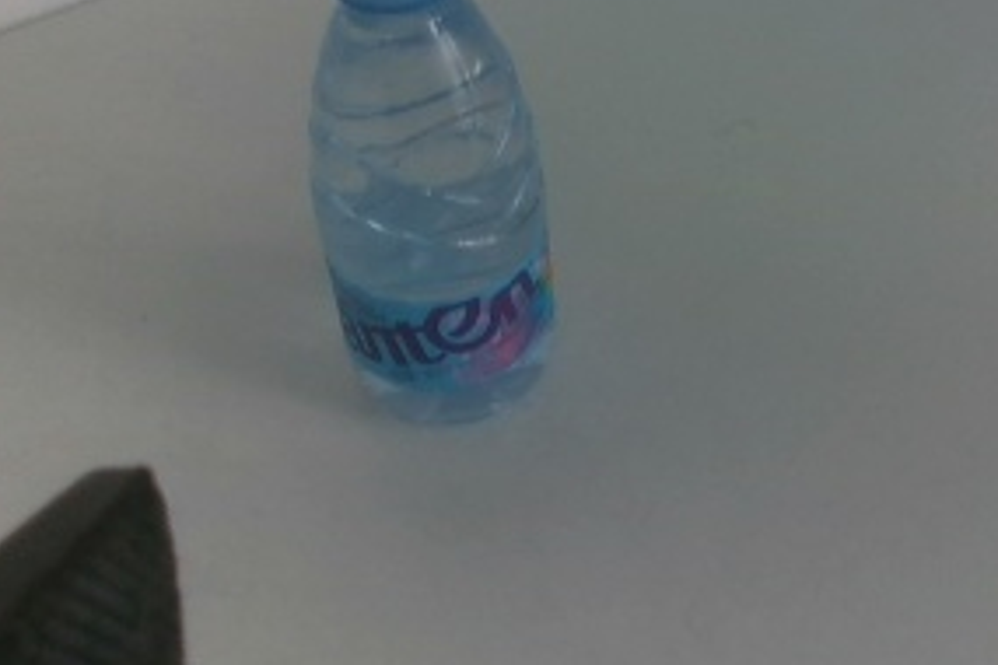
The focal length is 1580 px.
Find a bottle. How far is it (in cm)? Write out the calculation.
Pixel: (425, 138)
Endpoints: (312, 177), (532, 137)
Span in the image = sqrt((532 - 312)^2 + (177 - 137)^2) = 224 px
True span ≈ 6.0 cm
Distance = focal length * true span / span in the image = 1580 * 6.0 / 224 = 42.3 cm
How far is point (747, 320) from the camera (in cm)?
49.7
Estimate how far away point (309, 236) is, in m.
0.538
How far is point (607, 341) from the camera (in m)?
0.495
